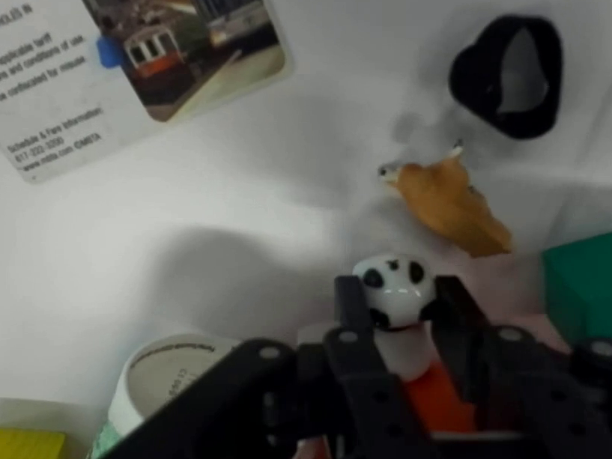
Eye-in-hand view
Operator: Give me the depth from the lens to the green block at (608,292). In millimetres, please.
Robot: Looks like 164 millimetres.
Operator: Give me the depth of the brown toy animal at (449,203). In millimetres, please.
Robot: Looks like 159 millimetres.
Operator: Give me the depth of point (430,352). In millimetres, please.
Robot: Looks like 175 millimetres.
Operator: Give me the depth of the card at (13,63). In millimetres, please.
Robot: Looks like 145 millimetres.
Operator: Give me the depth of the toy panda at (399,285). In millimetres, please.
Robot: Looks like 158 millimetres.
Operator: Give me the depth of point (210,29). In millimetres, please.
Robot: Looks like 144 millimetres.
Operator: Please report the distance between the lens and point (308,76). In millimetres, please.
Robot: It's about 152 millimetres away.
